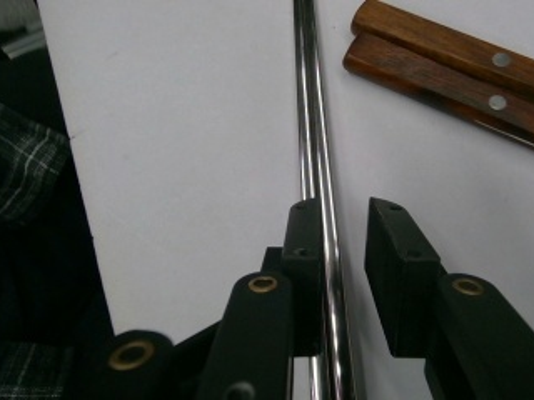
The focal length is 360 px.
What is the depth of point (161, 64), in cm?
17.0
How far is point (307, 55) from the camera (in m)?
0.156
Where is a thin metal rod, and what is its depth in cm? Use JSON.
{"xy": [336, 364], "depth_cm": 9.7}
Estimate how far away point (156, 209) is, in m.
0.148
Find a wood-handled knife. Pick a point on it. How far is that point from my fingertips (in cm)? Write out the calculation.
Where the fingertips would meet: pixel (336, 221), depth: about 11.2 cm
Wood-handled knife: pixel (486, 62), depth: about 13.5 cm
Forward = object depth - fingertip depth = 13.5 - 11.2 = 2.3 cm
Right of the fingertips: about 5.8 cm
Down from the fingertips: about -5.8 cm
Distance = sqrt(forward^2 + right^2 + down^2) = sqrt(2.3^2 + 5.8^2 + (-5.8)^2) = 8.5 cm
